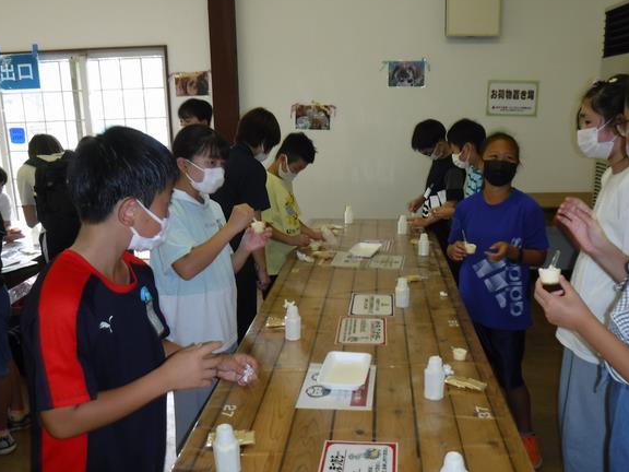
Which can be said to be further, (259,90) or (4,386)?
(259,90)

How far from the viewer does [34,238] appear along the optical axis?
16.8 feet

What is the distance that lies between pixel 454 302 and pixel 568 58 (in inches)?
140

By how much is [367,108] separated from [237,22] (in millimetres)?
1407

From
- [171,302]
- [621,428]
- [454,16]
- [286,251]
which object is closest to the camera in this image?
[621,428]

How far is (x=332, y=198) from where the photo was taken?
525 cm

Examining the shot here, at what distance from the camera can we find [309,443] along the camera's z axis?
4.06 feet

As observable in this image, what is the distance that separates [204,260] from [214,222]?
33cm

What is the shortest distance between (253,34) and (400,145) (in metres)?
1.67

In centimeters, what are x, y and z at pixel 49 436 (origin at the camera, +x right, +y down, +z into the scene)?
(-56, 43, 116)

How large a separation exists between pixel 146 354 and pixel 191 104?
2.58m

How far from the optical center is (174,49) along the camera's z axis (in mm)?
5068

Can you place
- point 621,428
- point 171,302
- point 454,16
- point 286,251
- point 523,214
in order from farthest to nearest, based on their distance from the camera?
point 454,16, point 286,251, point 523,214, point 171,302, point 621,428

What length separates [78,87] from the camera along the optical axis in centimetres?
531

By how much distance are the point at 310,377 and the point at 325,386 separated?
0.08 metres

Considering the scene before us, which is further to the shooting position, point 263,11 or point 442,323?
point 263,11

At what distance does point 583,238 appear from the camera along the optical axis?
1.57m

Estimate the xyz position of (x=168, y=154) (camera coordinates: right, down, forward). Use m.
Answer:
(-0.34, -0.19, 1.29)

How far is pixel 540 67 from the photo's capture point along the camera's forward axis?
4782mm

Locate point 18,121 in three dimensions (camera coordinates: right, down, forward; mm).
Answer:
(-2945, -1132, 5469)

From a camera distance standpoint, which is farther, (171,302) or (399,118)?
(399,118)

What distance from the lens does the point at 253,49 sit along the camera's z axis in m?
5.01

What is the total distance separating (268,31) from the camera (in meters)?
4.97
